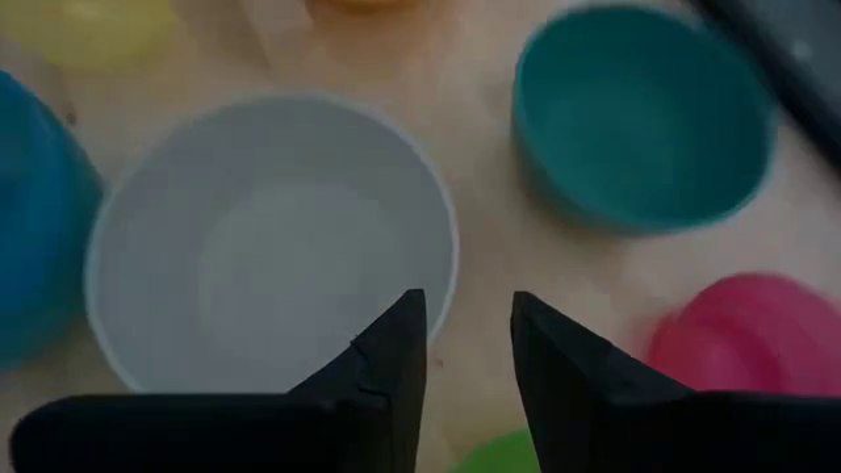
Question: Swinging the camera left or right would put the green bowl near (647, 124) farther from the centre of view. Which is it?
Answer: left

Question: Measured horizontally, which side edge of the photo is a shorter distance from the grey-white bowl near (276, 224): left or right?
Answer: left

